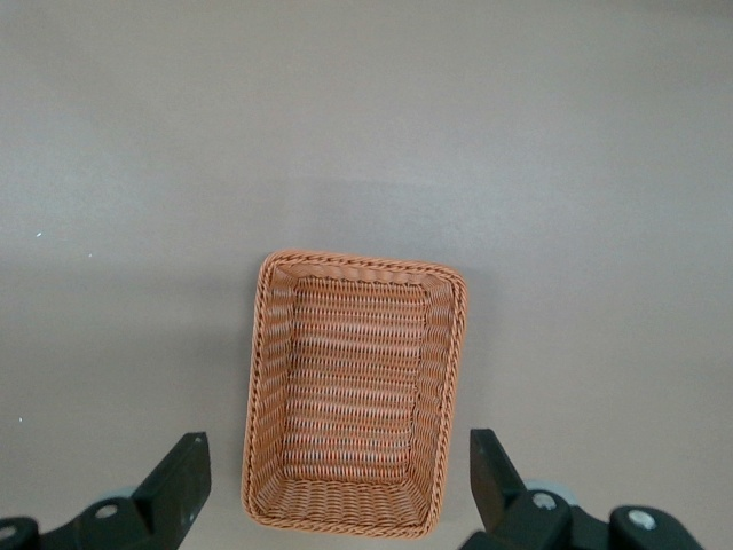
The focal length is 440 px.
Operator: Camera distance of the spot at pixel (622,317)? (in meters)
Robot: approximately 0.572 m
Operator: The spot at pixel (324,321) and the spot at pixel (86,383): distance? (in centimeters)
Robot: approximately 32.6 cm
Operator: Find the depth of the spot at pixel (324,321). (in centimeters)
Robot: approximately 56.9 cm
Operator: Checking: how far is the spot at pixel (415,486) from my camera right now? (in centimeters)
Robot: approximately 56.7 cm
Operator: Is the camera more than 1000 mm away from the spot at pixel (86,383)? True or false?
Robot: false
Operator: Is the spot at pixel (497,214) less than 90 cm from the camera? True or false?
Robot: true
